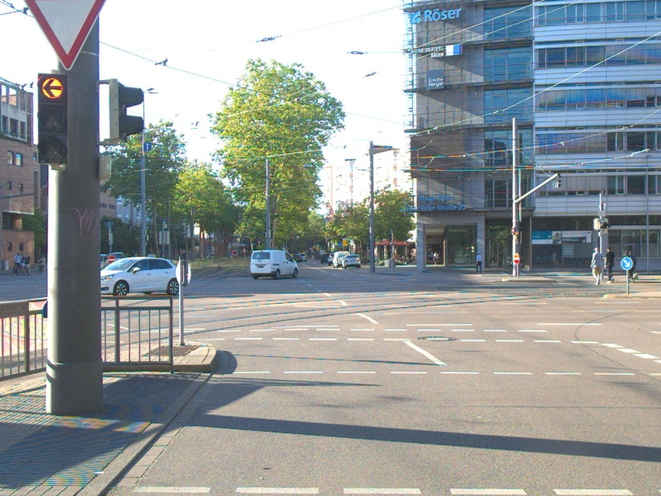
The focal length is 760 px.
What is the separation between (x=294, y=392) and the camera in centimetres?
866

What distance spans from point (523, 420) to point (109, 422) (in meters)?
3.91

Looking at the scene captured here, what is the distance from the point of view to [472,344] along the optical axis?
13.3m

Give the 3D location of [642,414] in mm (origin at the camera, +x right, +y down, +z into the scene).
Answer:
(3124, 1580, 7492)

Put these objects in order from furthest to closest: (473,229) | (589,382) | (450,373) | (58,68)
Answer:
1. (473,229)
2. (450,373)
3. (589,382)
4. (58,68)

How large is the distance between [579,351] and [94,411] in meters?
8.15

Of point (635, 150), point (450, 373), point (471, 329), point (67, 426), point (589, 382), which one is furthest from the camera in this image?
point (635, 150)

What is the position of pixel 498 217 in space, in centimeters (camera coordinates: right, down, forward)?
(1478, -255, 6622)

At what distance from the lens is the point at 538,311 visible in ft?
66.2

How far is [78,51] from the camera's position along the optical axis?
24.0ft

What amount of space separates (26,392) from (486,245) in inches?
2613

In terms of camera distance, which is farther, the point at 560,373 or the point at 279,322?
the point at 279,322

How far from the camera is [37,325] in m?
9.36

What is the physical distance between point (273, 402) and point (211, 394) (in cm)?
93

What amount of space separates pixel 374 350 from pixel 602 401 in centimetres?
485

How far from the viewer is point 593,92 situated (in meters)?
59.6

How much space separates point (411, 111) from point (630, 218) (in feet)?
64.3

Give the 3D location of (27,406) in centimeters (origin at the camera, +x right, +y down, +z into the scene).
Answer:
(-310, 154, 781)

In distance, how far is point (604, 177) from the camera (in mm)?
59336

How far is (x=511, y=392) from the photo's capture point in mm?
8562

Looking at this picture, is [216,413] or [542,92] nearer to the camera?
[216,413]

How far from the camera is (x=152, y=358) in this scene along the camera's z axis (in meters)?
10.0

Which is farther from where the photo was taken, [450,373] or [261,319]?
[261,319]
